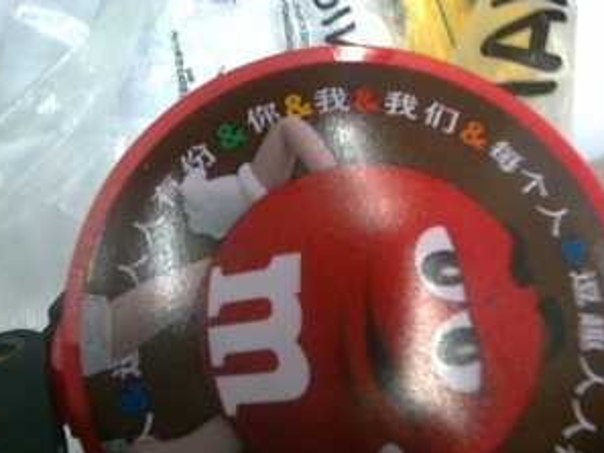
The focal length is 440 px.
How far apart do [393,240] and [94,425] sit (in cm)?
5.1

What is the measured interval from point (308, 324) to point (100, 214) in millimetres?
35

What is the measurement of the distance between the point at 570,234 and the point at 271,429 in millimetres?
52

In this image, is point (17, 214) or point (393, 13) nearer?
point (17, 214)

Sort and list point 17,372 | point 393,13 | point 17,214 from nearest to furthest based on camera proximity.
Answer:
point 17,372
point 17,214
point 393,13

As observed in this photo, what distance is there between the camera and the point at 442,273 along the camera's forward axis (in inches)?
2.59

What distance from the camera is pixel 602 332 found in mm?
65

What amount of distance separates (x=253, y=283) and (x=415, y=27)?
164mm

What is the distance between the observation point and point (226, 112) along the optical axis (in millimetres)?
67

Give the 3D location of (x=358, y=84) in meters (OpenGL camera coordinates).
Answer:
(0.009, 0.022, -0.068)

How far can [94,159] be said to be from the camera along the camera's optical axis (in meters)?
0.143

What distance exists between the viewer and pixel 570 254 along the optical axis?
0.066 m

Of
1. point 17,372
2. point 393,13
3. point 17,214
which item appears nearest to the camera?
point 17,372

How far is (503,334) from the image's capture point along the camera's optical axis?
0.065 m

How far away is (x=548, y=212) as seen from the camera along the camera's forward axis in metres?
0.067

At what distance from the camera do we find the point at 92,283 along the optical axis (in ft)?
0.209

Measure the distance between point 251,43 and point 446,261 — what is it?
0.502 feet

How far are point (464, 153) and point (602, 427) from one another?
0.043 m

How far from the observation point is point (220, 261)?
0.065 metres

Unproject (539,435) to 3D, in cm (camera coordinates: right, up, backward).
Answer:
(3.3, -2.9, -6.4)

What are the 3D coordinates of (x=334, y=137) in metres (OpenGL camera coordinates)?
(0.005, 0.014, -0.068)

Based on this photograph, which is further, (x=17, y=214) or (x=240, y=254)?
(x=17, y=214)

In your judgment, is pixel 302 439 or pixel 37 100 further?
pixel 37 100
